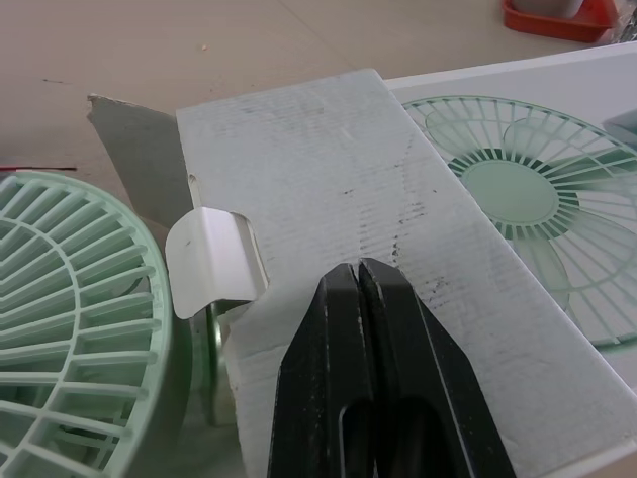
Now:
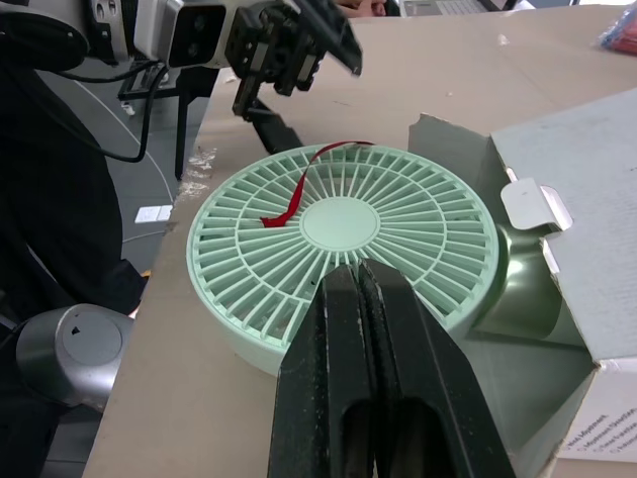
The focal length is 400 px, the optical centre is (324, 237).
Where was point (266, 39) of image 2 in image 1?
out of view
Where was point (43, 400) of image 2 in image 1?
out of view
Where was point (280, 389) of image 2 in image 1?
on the gripper
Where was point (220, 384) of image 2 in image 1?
out of view
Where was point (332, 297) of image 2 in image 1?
on the gripper
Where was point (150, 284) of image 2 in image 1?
out of view
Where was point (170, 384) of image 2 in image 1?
out of view
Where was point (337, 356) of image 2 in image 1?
on the gripper
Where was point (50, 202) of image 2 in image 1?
out of view
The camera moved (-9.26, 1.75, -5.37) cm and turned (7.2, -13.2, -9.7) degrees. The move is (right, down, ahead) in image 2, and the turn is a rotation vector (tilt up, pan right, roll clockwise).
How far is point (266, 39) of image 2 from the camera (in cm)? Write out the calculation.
In image 1: out of view, so can't triangulate
Estimated depth ≈ 24.7 cm
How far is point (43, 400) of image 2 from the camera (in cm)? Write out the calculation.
In image 1: out of view, so can't triangulate
Estimated depth ≈ 33.9 cm
